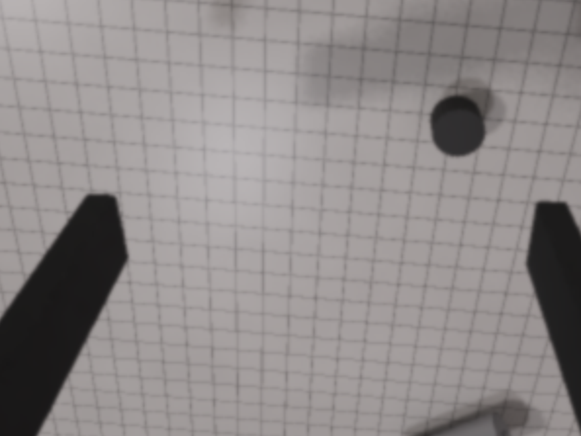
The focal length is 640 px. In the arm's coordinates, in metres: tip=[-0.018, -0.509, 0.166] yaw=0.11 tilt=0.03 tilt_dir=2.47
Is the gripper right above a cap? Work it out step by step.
Cap: pixel (456, 126)
Going straight down, the gripper lands at: (342, 114)
Gap right in the picture ≈ 0.041 m
Gap up in the picture ≈ 0.003 m
Picture right, in the arm's axes = (cos(yaw), sin(yaw)) = (cos(0.11), sin(0.11)) = (0.994, 0.110)
Picture up, in the arm's axes = (-sin(yaw), cos(yaw)) = (-0.110, 0.994)
Move = gap right × picture right + gap up × picture up = 0.041 × (0.994, 0.110) + 0.003 × (-0.110, 0.994) = (0.040, 0.007) m
Goal = tip + move = (-0.018, -0.509) + (0.040, 0.007) = (0.022, -0.502) m
Distance to move = √(0.040² + 0.007²) = 0.041 m
Lined up (within 0.02 m)? 0.041 ≥ 0.02, so no
